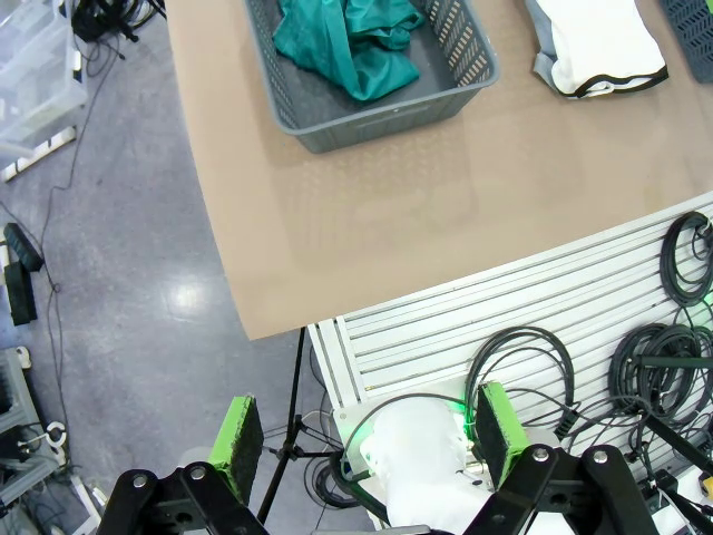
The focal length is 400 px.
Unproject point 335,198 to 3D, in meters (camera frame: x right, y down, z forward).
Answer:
(-0.023, -0.084, 0.477)

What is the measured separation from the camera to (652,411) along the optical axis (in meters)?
0.576

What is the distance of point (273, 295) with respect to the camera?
0.488 m

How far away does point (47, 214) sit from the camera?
1.391 m

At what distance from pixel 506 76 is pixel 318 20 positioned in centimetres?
25.1

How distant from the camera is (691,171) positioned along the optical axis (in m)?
0.456

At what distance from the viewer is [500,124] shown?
465mm

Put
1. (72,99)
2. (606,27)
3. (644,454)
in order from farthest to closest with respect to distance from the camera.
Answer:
(72,99) → (644,454) → (606,27)

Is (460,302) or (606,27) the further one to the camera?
(460,302)

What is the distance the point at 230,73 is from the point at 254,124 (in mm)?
85

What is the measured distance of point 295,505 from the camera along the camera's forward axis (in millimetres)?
1451

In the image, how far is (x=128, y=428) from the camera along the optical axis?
1.442m

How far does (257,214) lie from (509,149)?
324 millimetres

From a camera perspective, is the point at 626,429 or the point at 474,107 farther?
the point at 626,429

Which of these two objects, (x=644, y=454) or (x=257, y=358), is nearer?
(x=644, y=454)

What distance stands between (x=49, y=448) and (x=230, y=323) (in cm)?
116.8

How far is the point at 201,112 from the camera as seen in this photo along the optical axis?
1.560 ft

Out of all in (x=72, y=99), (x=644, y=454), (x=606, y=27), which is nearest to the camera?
(x=606, y=27)

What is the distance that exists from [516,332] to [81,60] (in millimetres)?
1890

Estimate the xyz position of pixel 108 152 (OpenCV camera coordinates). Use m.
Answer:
(-0.992, -0.470, 1.367)

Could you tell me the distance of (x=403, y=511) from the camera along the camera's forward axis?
0.389 metres

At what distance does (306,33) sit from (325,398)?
3.993 ft

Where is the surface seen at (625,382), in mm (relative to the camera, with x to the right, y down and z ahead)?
(498, 209, 603)
